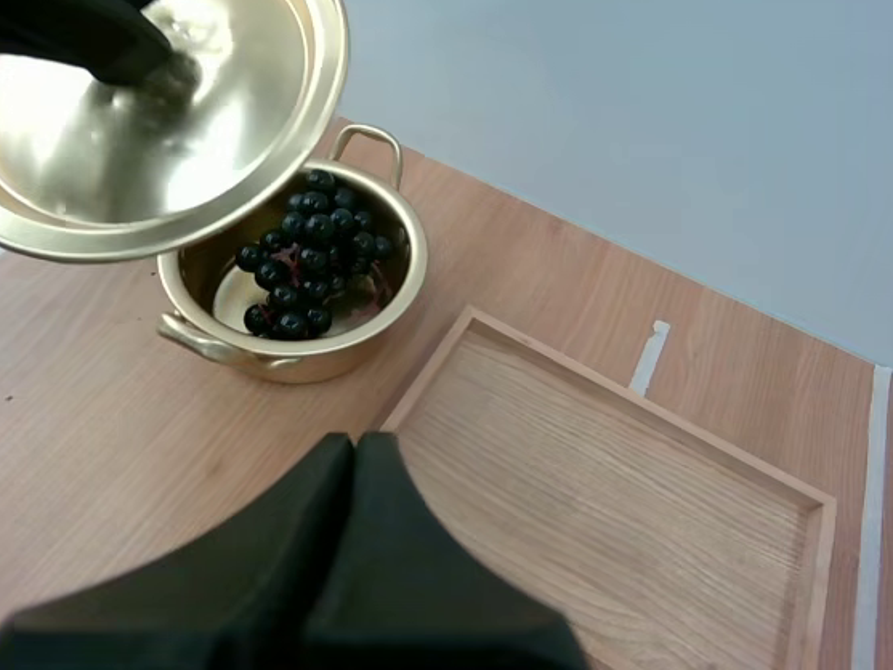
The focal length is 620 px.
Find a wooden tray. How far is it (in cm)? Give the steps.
Location: (678, 550)
Edges: (394, 413), (820, 638)
Span in pixels = √((820 − 394)² + (638 − 413)²) = 482 px
Real span ≈ 25.8 cm
Depth = focal length × real span ÷ span in pixels = 620 × 25.8 ÷ 482 = 33.2 cm
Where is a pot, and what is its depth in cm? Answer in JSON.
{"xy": [287, 364], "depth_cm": 35.5}
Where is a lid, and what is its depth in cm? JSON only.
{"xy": [66, 165], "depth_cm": 23.3}
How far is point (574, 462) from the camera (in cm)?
38.7
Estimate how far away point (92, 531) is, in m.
0.335
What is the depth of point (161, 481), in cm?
35.7
